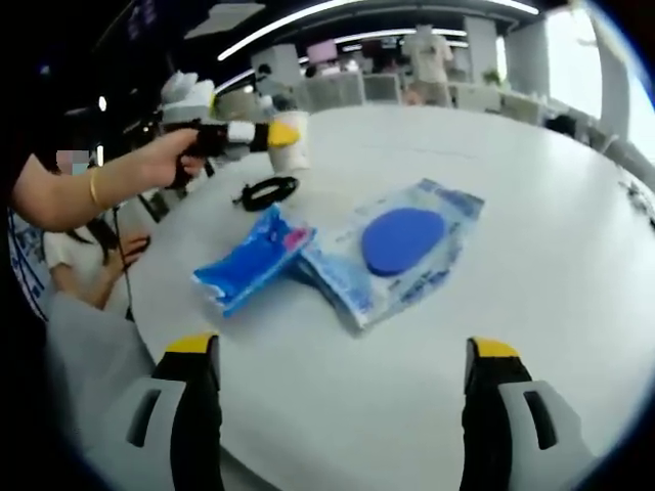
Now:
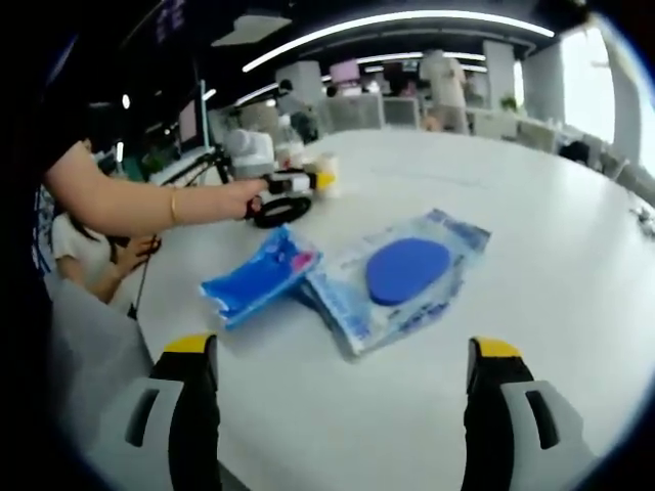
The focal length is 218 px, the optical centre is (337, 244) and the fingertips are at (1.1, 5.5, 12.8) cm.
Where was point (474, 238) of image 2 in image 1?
[468, 205]
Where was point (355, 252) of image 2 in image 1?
[349, 225]
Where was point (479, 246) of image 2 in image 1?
[473, 212]
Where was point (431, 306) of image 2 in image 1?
[431, 274]
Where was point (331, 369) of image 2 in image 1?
[333, 347]
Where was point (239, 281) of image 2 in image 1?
[233, 265]
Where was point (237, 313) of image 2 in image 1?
[234, 298]
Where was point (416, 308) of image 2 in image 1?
[416, 277]
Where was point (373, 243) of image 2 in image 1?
[366, 216]
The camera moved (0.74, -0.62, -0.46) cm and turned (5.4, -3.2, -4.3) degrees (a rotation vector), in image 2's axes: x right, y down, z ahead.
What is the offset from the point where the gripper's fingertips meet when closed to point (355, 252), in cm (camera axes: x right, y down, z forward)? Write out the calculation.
Match in image 1: (349, 225)
Lens distortion: small
With the camera's turn undone = (349, 225) rotated by (-5.4, 3.2, 4.3) degrees = (362, 247)
Parallax in x = 362 - 355 = 7 px, too small to triangulate
Depth by eye ~ 26.7 cm
Right of the camera = (x - centre x) * depth / focal length = (355 - 337) * 26.7 / 218 = 2.2 cm
Down from the camera = (y - centre y) * depth / focal length = (252 - 244) * 26.7 / 218 = 1.0 cm
From the fingertips = (right, down, depth) - fingertips = (2.2, 1.0, 26.7) - (1.1, 5.5, 12.8) = (1.1, -4.5, 13.9) cm
Between the fingers? no
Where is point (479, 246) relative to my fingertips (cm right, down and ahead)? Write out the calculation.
Match in image 1: (473, 212)
Lens distortion: too large to triangulate
Depth by eye ~ 22.5 cm
Right of the camera ~ 17.3 cm
Down from the camera ~ 0.2 cm
From the fingertips = (right, down, depth) - fingertips = (17.3, 0.2, 22.5) - (1.1, 5.5, 12.8) = (16.2, -5.3, 9.7) cm
Between the fingers? no
